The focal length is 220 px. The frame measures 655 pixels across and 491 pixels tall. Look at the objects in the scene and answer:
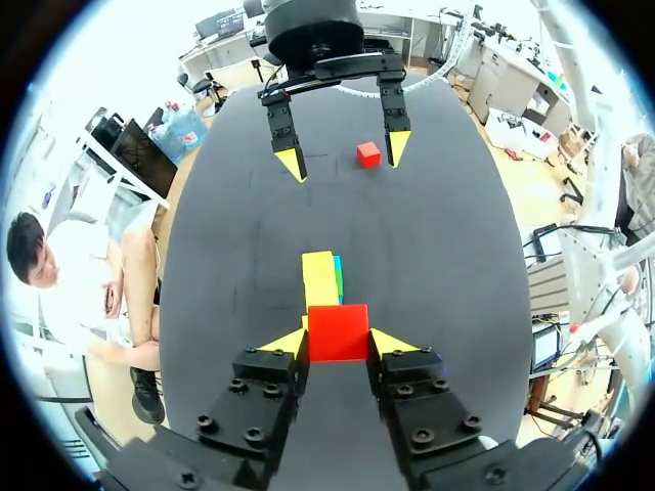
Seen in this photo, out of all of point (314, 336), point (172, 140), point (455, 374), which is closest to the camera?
point (314, 336)

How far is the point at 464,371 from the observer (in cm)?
24.1

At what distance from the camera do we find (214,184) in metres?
0.374

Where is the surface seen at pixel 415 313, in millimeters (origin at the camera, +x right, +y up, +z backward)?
(107, -88, -277)

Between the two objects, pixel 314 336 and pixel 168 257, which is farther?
pixel 168 257

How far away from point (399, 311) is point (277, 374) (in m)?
0.244

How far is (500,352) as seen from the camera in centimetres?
24.1

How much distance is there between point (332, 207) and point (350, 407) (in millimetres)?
303

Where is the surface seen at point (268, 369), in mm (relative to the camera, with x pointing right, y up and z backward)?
(-24, -42, -64)

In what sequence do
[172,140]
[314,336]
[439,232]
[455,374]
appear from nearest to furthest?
1. [314,336]
2. [455,374]
3. [439,232]
4. [172,140]

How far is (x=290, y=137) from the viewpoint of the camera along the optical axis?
179 mm

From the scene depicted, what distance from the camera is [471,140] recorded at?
0.367 m

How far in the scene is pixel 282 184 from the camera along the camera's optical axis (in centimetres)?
35.6

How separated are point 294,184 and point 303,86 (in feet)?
0.678

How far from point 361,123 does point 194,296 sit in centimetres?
46.1

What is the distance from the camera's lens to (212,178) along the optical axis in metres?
0.380

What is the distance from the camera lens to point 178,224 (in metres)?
0.352

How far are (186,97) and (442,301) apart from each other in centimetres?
240.7

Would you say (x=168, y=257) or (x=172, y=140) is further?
(x=172, y=140)

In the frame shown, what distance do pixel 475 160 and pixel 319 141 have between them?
32.1cm

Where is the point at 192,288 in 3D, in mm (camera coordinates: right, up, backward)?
(-250, -67, -309)

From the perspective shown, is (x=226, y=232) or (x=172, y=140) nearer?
(x=226, y=232)

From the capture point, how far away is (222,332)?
284mm
